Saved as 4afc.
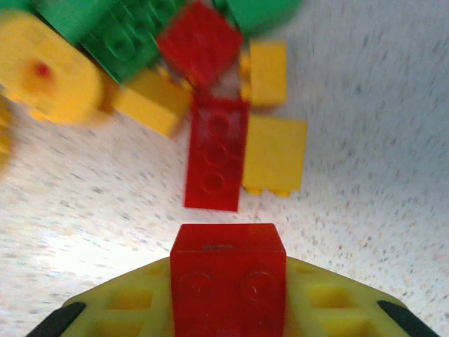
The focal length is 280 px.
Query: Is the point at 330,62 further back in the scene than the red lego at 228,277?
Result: yes
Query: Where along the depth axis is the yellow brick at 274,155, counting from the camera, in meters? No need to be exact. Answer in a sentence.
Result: It's roughly 0.15 m from the lens.
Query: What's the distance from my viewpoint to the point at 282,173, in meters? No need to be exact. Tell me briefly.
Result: About 0.15 m.
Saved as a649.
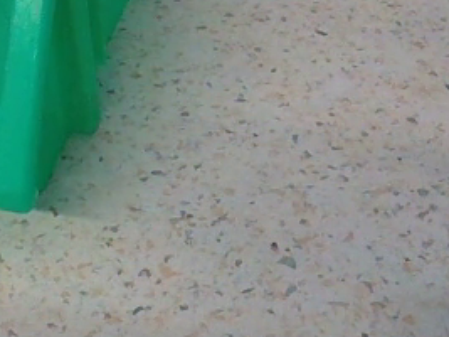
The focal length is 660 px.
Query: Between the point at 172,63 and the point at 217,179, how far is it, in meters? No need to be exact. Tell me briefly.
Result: Roughly 0.06 m.
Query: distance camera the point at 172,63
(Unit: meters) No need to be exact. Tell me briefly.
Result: Close to 0.26 m.
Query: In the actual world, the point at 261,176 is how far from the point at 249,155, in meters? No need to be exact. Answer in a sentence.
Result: It comes to 0.01 m.
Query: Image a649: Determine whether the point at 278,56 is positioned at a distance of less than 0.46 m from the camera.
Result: yes
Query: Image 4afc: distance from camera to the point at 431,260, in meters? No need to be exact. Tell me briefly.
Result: Looks like 0.19 m.
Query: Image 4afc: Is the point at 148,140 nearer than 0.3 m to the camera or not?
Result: yes
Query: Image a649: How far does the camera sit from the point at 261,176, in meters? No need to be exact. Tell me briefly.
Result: Approximately 0.22 m.
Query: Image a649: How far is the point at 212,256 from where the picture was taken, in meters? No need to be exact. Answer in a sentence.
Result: Its depth is about 0.20 m.
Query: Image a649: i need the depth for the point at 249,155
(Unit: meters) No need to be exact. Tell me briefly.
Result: About 0.23 m from the camera.
